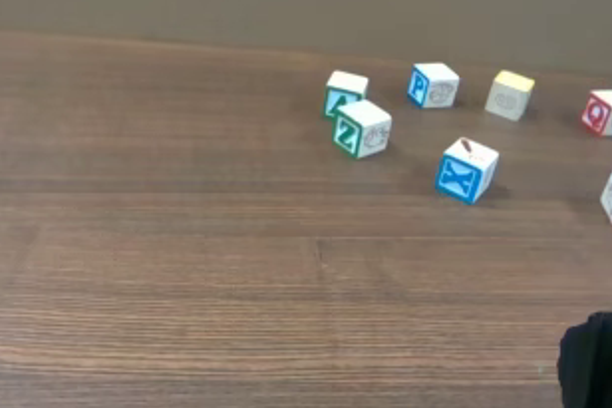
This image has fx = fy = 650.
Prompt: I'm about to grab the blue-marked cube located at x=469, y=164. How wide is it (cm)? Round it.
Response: 3cm

